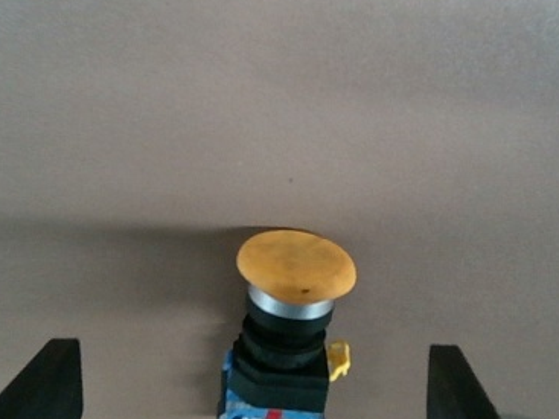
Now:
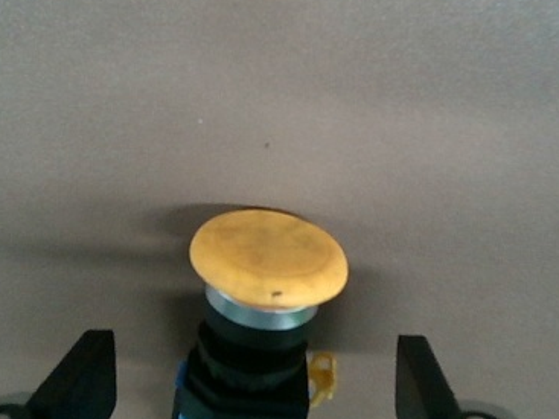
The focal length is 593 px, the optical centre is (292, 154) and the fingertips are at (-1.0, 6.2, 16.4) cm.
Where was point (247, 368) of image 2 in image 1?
[282, 350]
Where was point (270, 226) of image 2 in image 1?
[296, 242]
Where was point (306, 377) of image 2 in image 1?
[326, 357]
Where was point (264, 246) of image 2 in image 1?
[293, 257]
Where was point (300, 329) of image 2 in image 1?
[324, 318]
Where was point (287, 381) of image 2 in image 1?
[313, 360]
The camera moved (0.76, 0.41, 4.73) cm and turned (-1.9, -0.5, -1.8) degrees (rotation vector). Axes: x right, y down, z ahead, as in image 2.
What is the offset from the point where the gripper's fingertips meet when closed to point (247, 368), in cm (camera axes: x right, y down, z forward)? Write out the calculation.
Same point in image 1: (282, 350)
Lens distortion: small
Without the rotation = (282, 350) rotated by (1.9, 0.5, 1.8) degrees = (281, 328)
Shift in y = 328 - 368 = -40 px
Pixels from centre = 328 - 154 = 174 px
Depth = (focal length · move down - pixels from centre · move ahead) / shift = (593 · 0.41 - 174 · 4.73) / (-40) = (243.13 - 823.02) / (-40) = -579.89 / (-40) = 14.5 cm
Right of the camera = (x - centre x) · depth / focal length = (247 - 292) · 14.5 / 593 = -1.1 cm
Down from the camera = (y - centre y) · depth / focal length = (368 - 154) · 14.5 / 593 = 5.2 cm
From the fingertips = (right, down, depth) - fingertips = (-1.1, 5.2, 14.5) - (-1.0, 6.2, 16.4) = (-0.1, -1.0, -1.9) cm
If I closed now, would that point be between the fingertips? maybe
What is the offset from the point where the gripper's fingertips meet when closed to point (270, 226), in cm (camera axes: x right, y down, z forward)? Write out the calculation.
Same point in image 1: (296, 242)
Lens distortion: small
Without the rotation = (296, 242) rotated by (1.9, 0.5, 1.8) degrees = (299, 222)
Shift in x = 299 - 270 = 29 px
Pixels from centre = 299 - 292 = 7 px
Depth = (focal length · move right - pixels from centre · move ahead) / shift = (593 · 0.76 - 7 · 4.73) / 29 = (450.68 - 33.11) / 29 = 417.57 / 29 = 14.4 cm
Right of the camera = (x - centre x) · depth / focal length = (270 - 292) · 14.4 / 593 = -0.5 cm
Down from the camera = (y - centre y) · depth / focal length = (226 - 154) · 14.4 / 593 = 1.7 cm
From the fingertips = (right, down, depth) - fingertips = (-0.5, 1.7, 14.4) - (-1.0, 6.2, 16.4) = (0.5, -4.5, -2.0) cm
If I closed now, would that point be between the fingertips? no
